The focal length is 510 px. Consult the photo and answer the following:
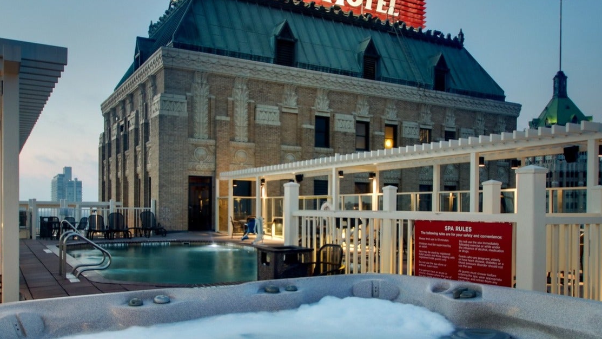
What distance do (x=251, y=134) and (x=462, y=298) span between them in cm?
1746

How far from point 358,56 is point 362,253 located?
19435 millimetres

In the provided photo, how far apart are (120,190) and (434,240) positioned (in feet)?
72.2

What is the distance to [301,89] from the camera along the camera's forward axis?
2272 cm

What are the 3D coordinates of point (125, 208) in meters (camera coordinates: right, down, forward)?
(-6.59, 1.47, 18.90)

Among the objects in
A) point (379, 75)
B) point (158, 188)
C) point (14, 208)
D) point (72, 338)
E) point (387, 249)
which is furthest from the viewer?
point (379, 75)

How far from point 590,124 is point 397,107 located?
15.7 m

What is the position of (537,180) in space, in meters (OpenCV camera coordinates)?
(2.05, 0.10, 4.51)

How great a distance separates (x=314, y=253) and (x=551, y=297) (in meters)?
3.34

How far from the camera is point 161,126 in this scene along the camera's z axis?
64.1 feet

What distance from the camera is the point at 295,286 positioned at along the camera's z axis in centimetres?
522

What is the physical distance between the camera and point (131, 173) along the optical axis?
2272cm

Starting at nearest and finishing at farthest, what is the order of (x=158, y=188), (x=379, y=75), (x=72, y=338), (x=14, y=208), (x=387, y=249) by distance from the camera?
(x=72, y=338) < (x=14, y=208) < (x=387, y=249) < (x=158, y=188) < (x=379, y=75)

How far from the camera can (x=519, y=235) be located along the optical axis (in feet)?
15.2

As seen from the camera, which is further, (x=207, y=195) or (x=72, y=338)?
(x=207, y=195)

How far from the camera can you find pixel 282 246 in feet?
20.4

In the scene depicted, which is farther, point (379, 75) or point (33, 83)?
point (379, 75)

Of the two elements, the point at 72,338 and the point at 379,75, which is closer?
the point at 72,338

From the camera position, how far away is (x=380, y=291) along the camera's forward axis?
5375 millimetres

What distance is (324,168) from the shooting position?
51.8 feet

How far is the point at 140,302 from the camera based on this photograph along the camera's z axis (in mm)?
4408

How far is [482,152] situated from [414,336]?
8346mm

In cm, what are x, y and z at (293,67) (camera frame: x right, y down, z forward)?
(-36, -447, 2240)
